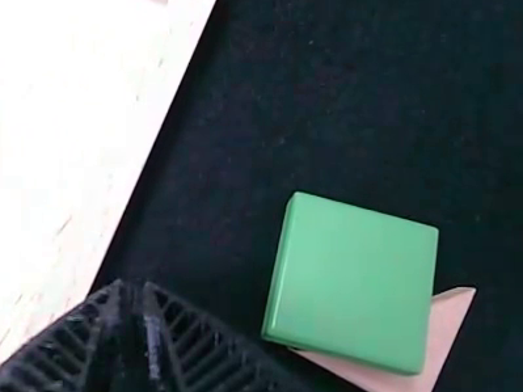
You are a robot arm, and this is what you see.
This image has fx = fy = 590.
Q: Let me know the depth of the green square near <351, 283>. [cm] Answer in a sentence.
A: The camera is separated from the green square near <351, 283> by 13.3 cm.
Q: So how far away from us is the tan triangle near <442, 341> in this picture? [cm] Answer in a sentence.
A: The camera sees the tan triangle near <442, 341> at a depth of 14.2 cm.
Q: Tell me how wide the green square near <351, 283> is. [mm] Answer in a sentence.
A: In reality, the green square near <351, 283> is 36 mm wide.
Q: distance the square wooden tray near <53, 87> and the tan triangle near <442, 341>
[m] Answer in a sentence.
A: The vector from the square wooden tray near <53, 87> to the tan triangle near <442, 341> has a length of 0.110 m.
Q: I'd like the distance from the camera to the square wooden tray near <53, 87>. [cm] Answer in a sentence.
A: From the lens, the square wooden tray near <53, 87> is about 13.9 cm away.
